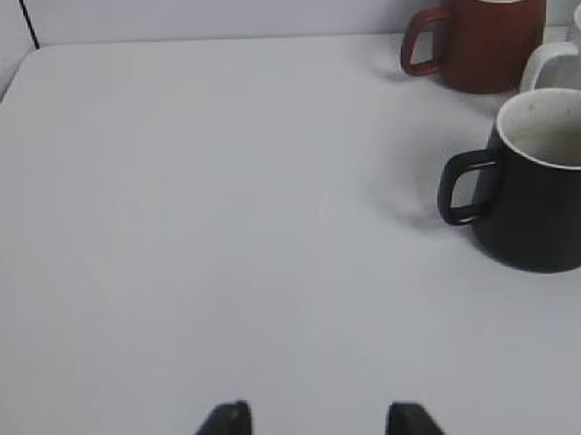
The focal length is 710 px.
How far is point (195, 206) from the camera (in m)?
0.520
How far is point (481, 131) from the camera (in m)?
0.568
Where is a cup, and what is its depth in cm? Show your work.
Pixel: (539, 195)
Edges: (510, 263), (557, 88)
Size in the image = √((557 − 510)² + (263 − 88)²) = 181 px
Real size ≈ 11.3 cm
Depth = focal length × real size ÷ size in the image = 710 × 11.3 ÷ 181 = 44.3 cm
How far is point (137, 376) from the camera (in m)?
0.417
